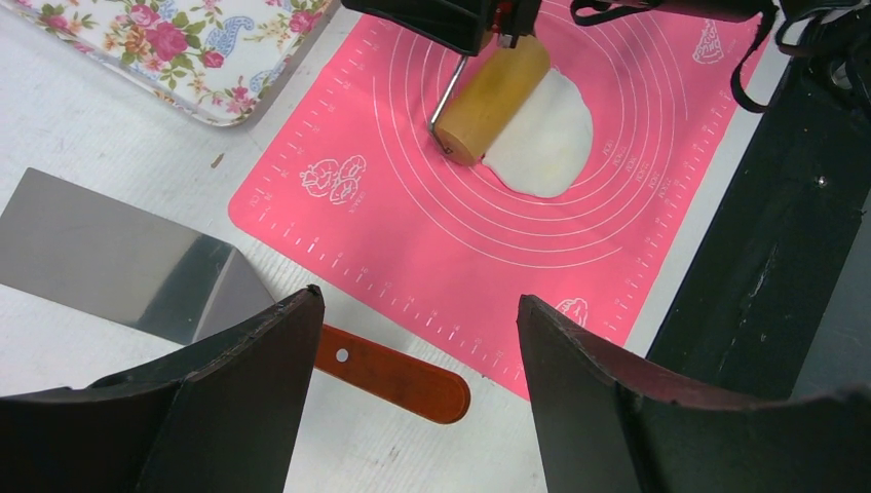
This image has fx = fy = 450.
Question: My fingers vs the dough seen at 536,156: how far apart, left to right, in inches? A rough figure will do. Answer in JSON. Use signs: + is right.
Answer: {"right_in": 3}

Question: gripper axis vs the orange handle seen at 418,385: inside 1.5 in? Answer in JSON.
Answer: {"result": false}

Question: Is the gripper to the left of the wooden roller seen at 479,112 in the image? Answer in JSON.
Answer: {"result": true}

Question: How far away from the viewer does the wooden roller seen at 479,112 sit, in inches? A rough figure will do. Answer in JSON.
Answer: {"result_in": 12}

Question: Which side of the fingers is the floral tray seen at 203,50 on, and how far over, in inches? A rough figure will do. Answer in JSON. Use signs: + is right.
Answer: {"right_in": -6}

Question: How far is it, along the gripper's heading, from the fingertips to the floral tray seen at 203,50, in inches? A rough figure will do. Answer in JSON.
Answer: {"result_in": 8}

